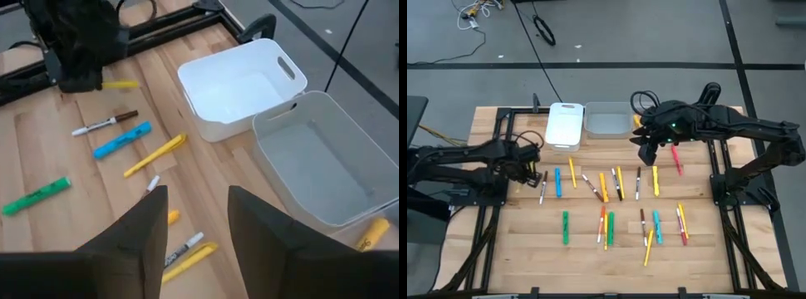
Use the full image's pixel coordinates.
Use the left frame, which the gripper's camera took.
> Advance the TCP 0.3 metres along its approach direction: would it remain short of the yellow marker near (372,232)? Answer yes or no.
No
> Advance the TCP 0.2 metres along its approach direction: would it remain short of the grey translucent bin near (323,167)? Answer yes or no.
Yes
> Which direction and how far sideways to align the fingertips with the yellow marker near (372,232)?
Right: 0.269 metres
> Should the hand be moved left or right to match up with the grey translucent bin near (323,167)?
Right
